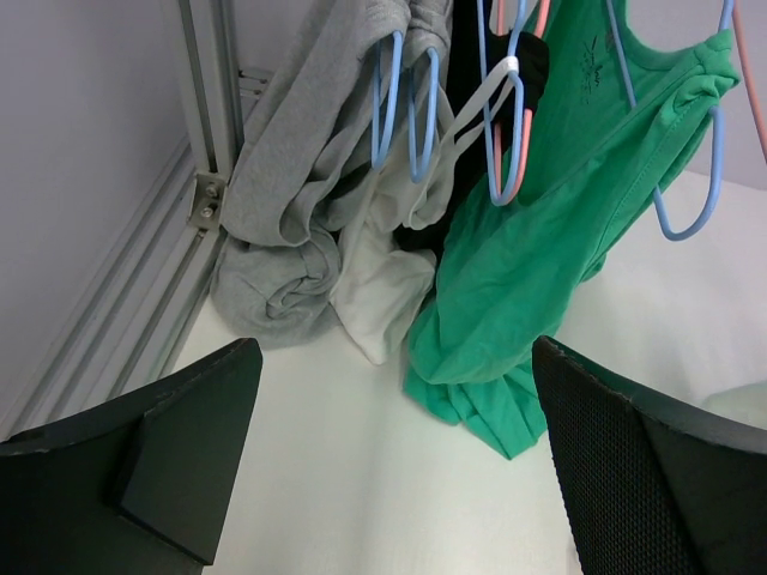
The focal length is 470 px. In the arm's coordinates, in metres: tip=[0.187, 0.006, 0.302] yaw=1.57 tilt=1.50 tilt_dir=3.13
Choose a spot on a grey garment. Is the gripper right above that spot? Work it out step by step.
Grey garment: at (267, 290)
Where the gripper would land: (327, 514)
Offset right in the picture ≈ -0.074 m
Offset up in the picture ≈ 0.180 m
Picture right, in the arm's axes = (cos(yaw), sin(yaw)) = (cos(1.57), sin(1.57)) = (0.001, 1.000)
Picture up, in the arm's axes = (-sin(yaw), cos(yaw)) = (-1.000, 0.001)
Move = offset right × picture right + offset up × picture up = -0.074 × (0.001, 1.000) + 0.180 × (-1.000, 0.001) = (-0.180, -0.074) m
Goal = tip + move = (0.187, 0.006) + (-0.180, -0.074) = (0.007, -0.068) m
Distance to move = √((-0.180)² + (-0.074)²) = 0.195 m
Lined up (within 0.02 m)? 0.195 ≥ 0.02, so no
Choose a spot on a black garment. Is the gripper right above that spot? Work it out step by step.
Black garment: at (464, 77)
Where the gripper would land: (327, 514)
Offset right in the picture ≈ 0.065 m
Offset up in the picture ≈ 0.271 m
Picture right, in the arm's axes = (cos(yaw), sin(yaw)) = (cos(1.57), sin(1.57)) = (0.001, 1.000)
Picture up, in the arm's axes = (-sin(yaw), cos(yaw)) = (-1.000, 0.001)
Move = offset right × picture right + offset up × picture up = 0.065 × (0.001, 1.000) + 0.271 × (-1.000, 0.001) = (-0.271, 0.065) m
Goal = tip + move = (0.187, 0.006) + (-0.271, 0.065) = (-0.084, 0.071) m
Distance to move = √((-0.271)² + 0.065²) = 0.279 m
Lined up (within 0.02 m)? 0.279 ≥ 0.02, so no
